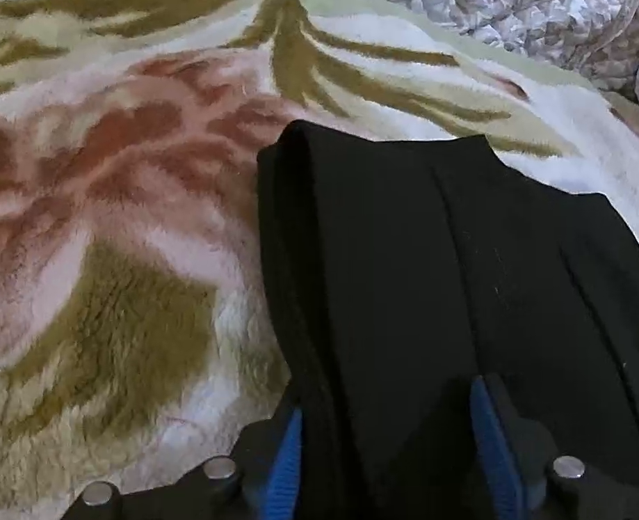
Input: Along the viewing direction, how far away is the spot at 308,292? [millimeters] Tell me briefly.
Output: I'd estimate 129 millimeters.
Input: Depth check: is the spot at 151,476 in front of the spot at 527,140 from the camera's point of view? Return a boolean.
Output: True
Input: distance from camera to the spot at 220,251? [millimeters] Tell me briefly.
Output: Maybe 145 millimeters.
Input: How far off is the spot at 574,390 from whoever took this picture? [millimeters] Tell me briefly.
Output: Somewhere near 127 millimeters.
